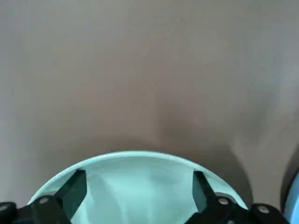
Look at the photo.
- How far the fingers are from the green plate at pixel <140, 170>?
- 0.3 in
